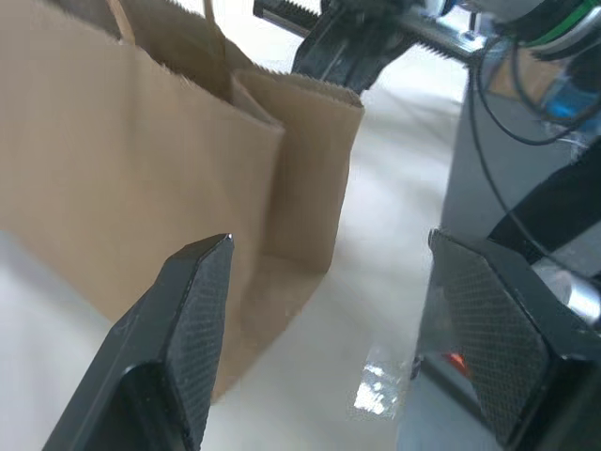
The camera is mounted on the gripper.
By my estimate, the surface at (333, 77) is 18.0 cm from the camera.
In this photo, of the surface at (391, 178) and the surface at (205, 241), the one closer to the camera is the surface at (205, 241).
The estimated distance from the surface at (205, 241) to the surface at (391, 178) is 22.8 cm.
As the crow flies, the surface at (467, 350) to the surface at (76, 350) is 17.8 cm.
The vector from the surface at (104, 348) to the surface at (386, 289) has a length of 18.8 cm.
The camera sees the surface at (467, 350) at a depth of 8.1 cm.
The distance from the camera to the surface at (386, 289) minus the distance to the surface at (104, 348) comes out to 16.7 cm.
The surface at (76, 350) has a depth from the camera of 17.8 cm.
